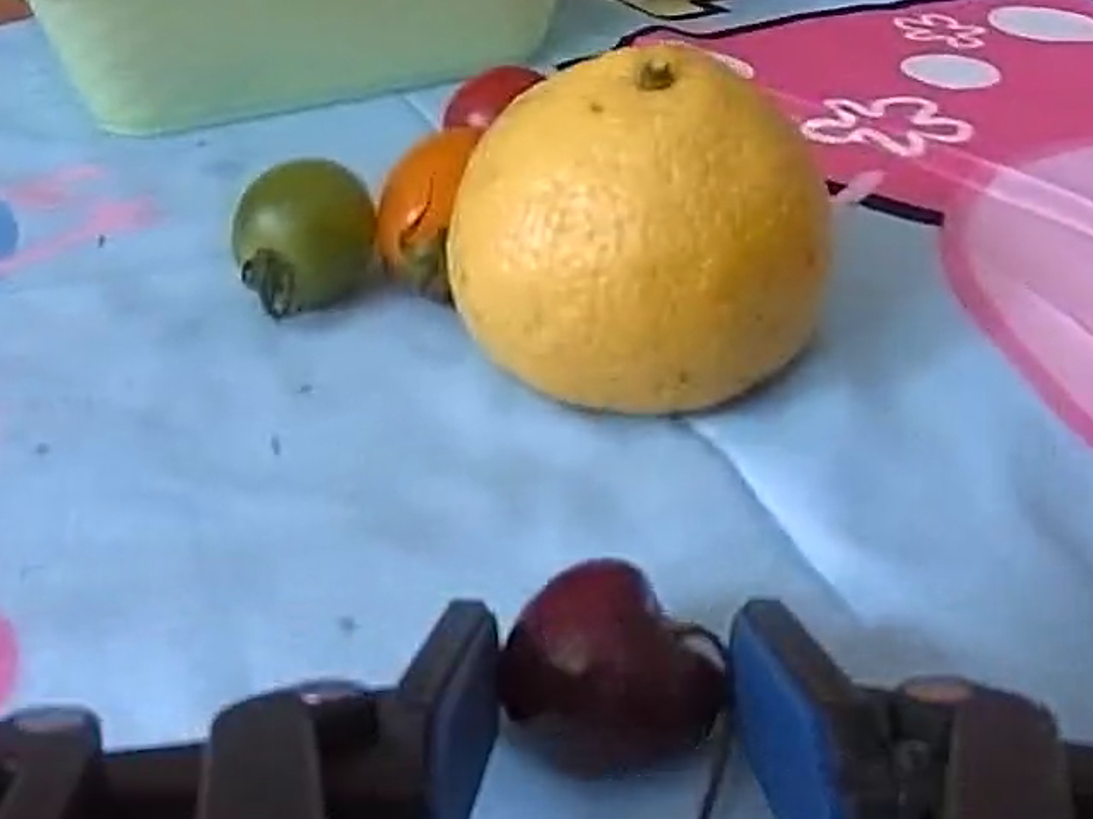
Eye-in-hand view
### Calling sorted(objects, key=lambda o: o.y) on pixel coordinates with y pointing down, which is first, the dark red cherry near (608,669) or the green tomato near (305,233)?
The green tomato

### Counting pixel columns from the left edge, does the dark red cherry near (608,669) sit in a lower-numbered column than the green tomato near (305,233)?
No

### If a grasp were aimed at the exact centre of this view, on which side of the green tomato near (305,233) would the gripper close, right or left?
Right

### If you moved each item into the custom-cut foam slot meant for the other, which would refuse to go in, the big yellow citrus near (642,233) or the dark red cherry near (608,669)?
The big yellow citrus

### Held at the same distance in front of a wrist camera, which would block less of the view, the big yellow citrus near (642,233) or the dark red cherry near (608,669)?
The dark red cherry

